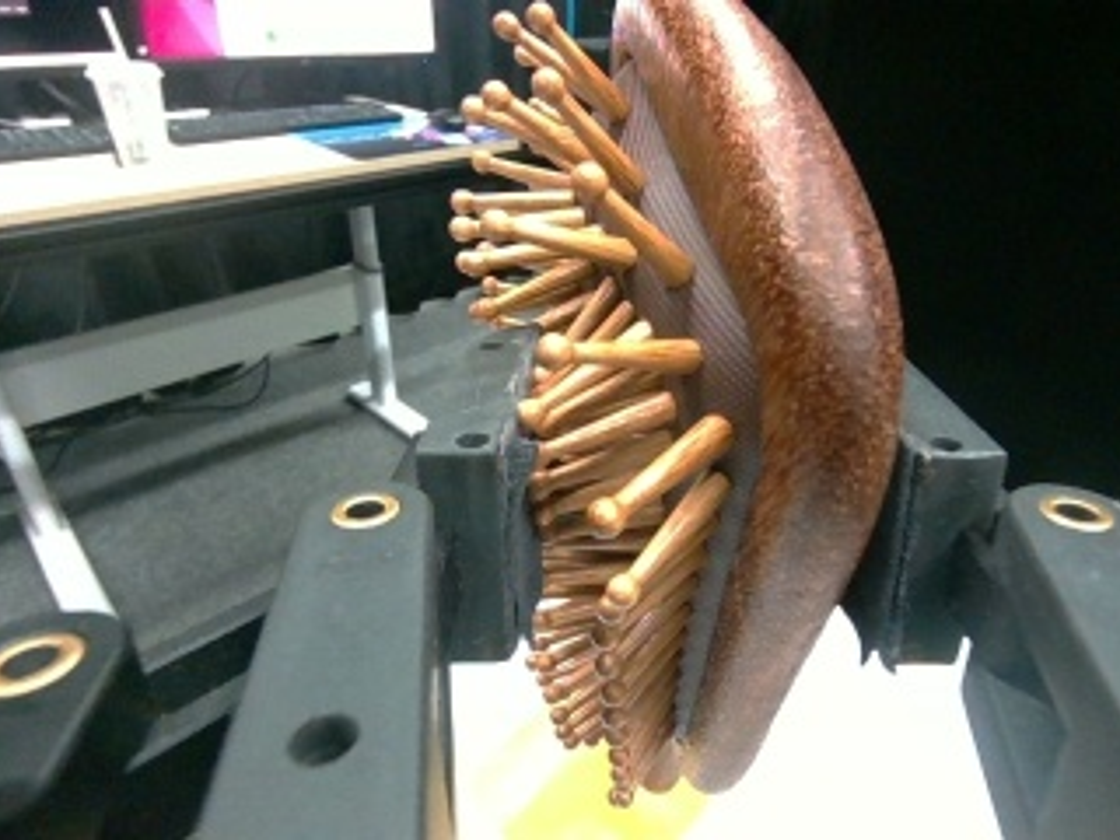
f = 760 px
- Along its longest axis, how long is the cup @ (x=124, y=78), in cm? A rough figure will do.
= 13
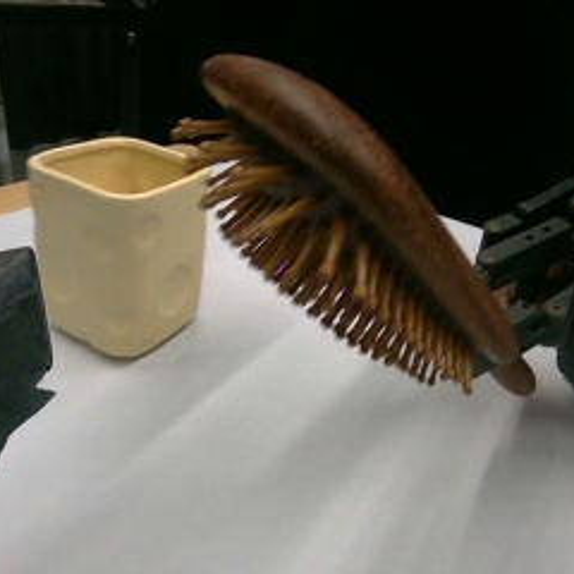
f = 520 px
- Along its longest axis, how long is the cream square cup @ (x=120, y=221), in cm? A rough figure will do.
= 14
